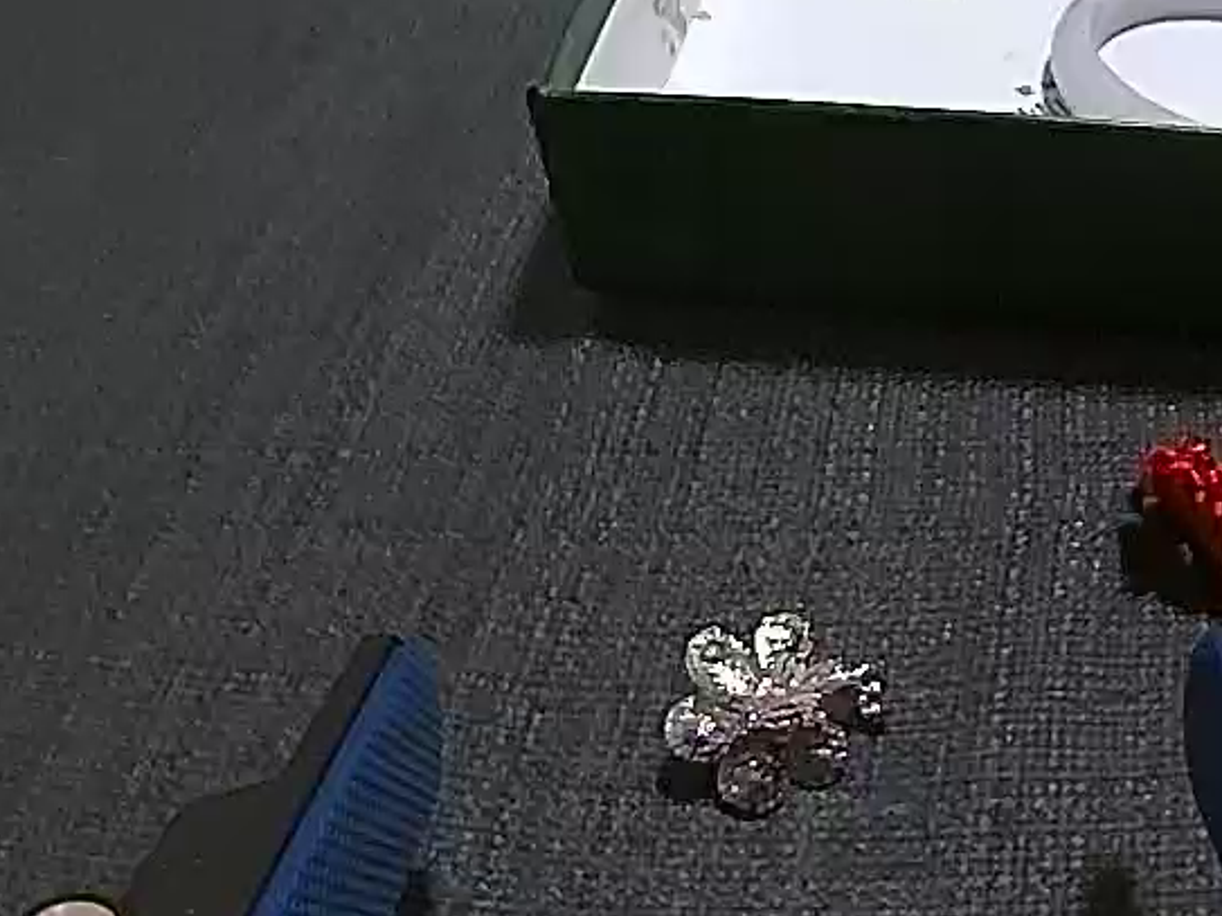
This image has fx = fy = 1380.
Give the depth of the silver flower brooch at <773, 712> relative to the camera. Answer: About 0.139 metres from the camera.
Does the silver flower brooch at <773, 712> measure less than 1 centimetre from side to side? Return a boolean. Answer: false
